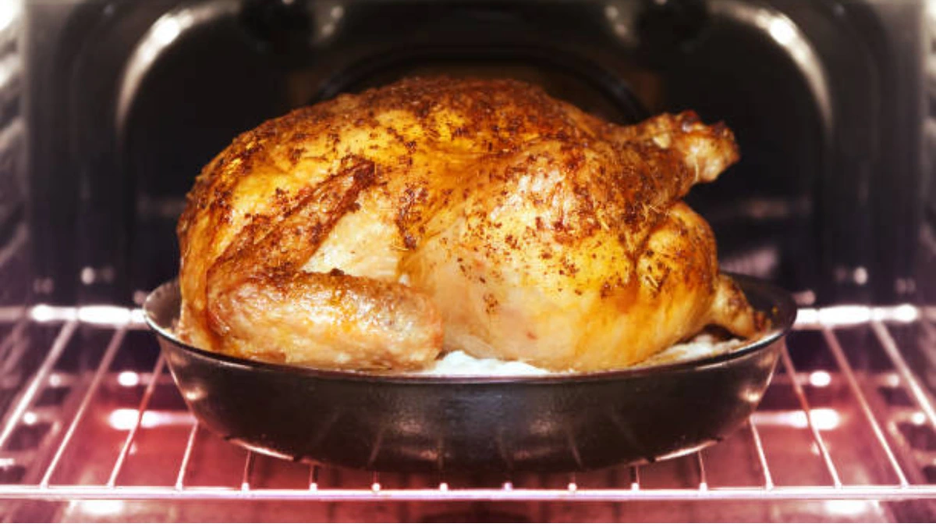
Could you estimate how far the spot at pixel [5, 5] is from the camera? No need to be exact.
I'd say 98 cm.

The black round baking pan at pixel [476, 407] and the spot at pixel [812, 137]: how much farther off is the second one? No need to be exact.
The spot at pixel [812, 137] is farther by 19 cm.

Estimate how far from the lens the spot at pixel [385, 204] is. No need to be exact.
Roughly 93 cm.

What's the distance from my viewpoint to the spot at pixel [377, 233]? No need to be exact.
About 93 cm from the camera.

